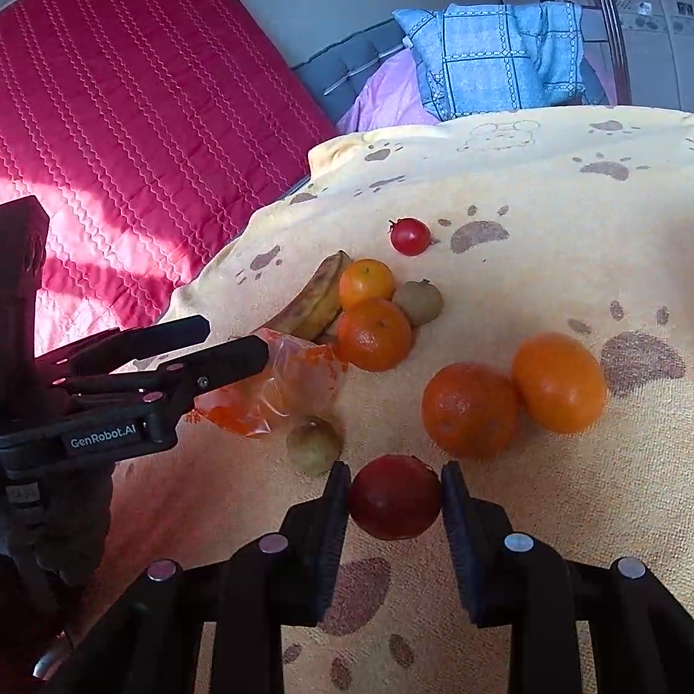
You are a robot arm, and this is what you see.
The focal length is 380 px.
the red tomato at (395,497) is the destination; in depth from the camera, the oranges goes closer
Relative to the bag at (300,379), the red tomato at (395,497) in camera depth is closer.
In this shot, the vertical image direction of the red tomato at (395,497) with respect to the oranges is down.
